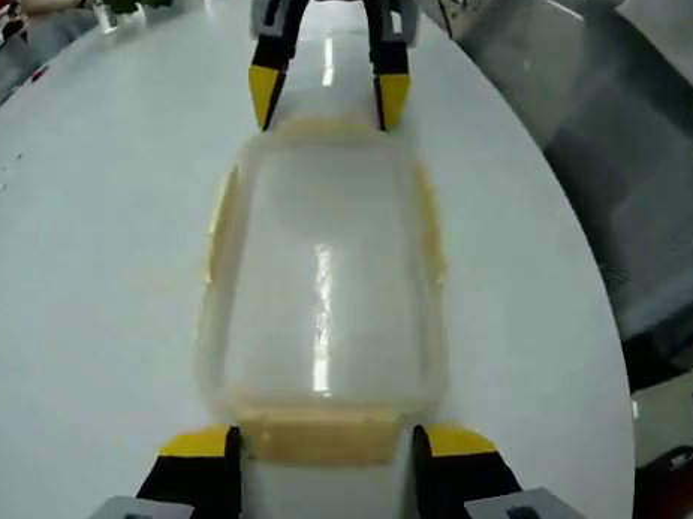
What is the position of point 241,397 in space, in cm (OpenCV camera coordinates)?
(-4.6, 6.1, 12.6)

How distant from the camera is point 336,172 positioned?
198 mm

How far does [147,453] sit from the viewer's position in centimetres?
10.6

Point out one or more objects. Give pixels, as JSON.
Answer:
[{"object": "grey mesh chair", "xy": [618, 175]}, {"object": "clear plastic container", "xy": [322, 280]}, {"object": "white table", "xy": [51, 295]}]

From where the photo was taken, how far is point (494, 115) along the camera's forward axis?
10.03 inches

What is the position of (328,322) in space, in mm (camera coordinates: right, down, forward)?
(-8, 29, 146)

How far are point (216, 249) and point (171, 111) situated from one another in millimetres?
182

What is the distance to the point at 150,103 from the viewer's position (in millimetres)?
256

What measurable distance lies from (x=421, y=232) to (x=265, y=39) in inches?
6.31

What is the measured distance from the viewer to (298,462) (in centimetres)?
11.2

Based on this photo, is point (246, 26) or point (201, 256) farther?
point (246, 26)

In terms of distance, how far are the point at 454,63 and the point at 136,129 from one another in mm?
353

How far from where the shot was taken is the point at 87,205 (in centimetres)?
18.3

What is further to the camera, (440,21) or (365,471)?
(440,21)

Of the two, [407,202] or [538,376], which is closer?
[538,376]

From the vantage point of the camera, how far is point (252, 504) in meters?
0.10

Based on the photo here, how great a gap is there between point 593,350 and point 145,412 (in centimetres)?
24.7

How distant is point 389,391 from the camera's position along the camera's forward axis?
0.429ft
